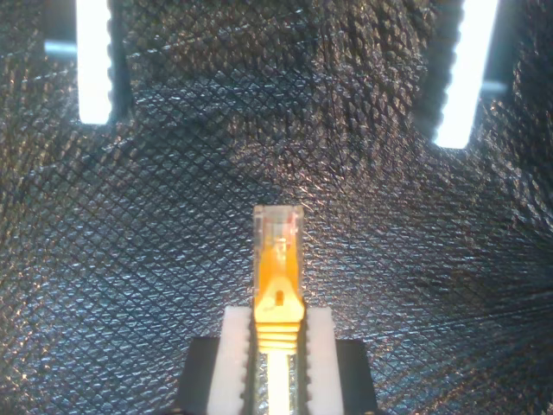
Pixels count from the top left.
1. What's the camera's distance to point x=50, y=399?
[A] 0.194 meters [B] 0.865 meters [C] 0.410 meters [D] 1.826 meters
C
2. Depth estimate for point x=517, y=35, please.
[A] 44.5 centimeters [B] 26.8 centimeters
A
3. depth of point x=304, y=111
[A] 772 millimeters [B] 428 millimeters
B
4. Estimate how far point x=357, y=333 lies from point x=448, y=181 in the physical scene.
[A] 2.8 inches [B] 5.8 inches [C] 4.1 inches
B
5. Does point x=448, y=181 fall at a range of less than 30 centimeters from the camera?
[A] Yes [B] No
B
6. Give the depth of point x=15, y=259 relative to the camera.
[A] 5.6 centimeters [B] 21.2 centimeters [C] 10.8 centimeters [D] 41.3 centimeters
D
